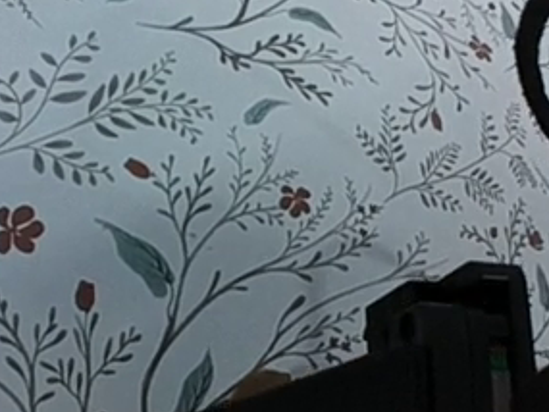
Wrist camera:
Say which is more distant from the camera: the spot at (x=363, y=29) or the spot at (x=365, y=303).
(1) the spot at (x=363, y=29) (2) the spot at (x=365, y=303)
(1) the spot at (x=363, y=29)
I'd like the distance from the camera to the spot at (x=349, y=128).
(1) 13 cm (2) 6 cm (3) 28 cm (4) 60 cm
(3) 28 cm
From where this photo was taken, how far away is the spot at (x=351, y=374)?
(1) 32 cm (2) 8 cm (3) 20 cm (4) 12 cm
(4) 12 cm
Under 20 cm from the camera, the spot at (x=469, y=149)?
(1) Yes (2) No
(2) No
Range to the spot at (x=141, y=180)?
(1) 33 cm (2) 22 cm
(2) 22 cm
how far away is the spot at (x=189, y=210) from the camera in this shot
(1) 37 cm (2) 23 cm
(2) 23 cm
Estimate the true distance between the spot at (x=189, y=210) and the spot at (x=351, y=374).
(1) 11 cm (2) 5 cm
(1) 11 cm
How far off is the spot at (x=365, y=303) from the spot at (x=141, y=180)?
(1) 10 cm (2) 19 cm
(1) 10 cm
